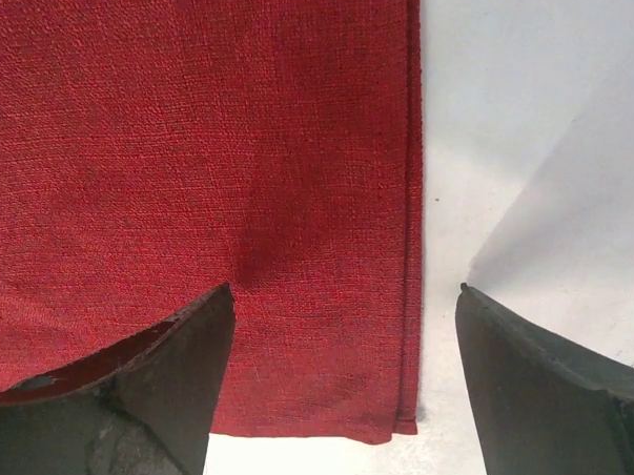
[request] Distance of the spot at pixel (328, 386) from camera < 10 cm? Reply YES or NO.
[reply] NO
